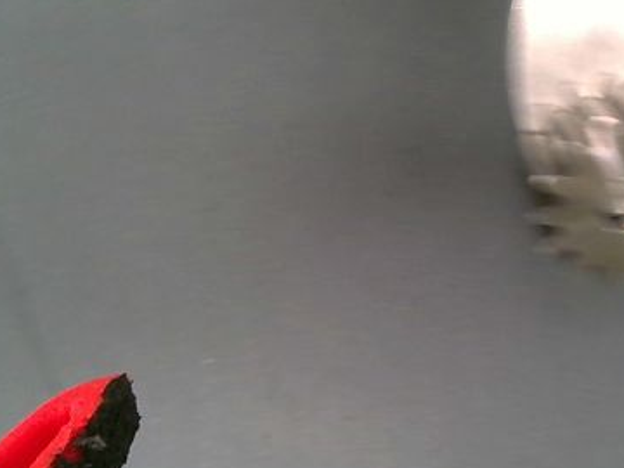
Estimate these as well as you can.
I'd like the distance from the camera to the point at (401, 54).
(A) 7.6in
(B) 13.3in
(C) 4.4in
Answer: A
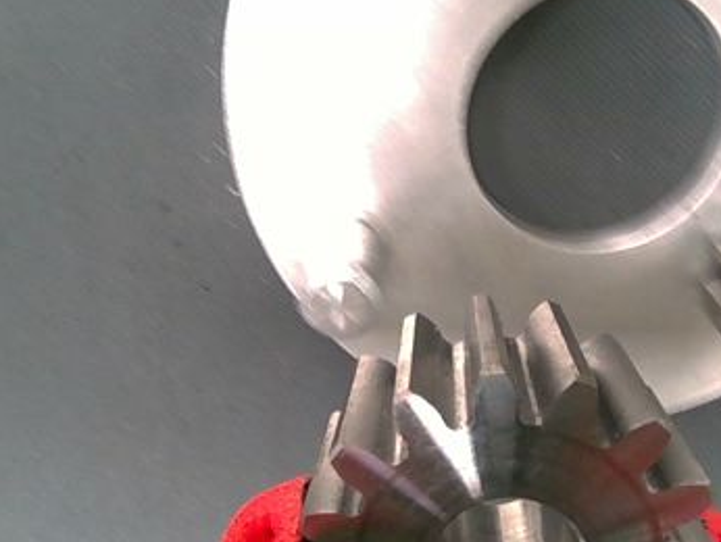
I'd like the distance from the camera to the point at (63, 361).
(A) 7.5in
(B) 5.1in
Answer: A
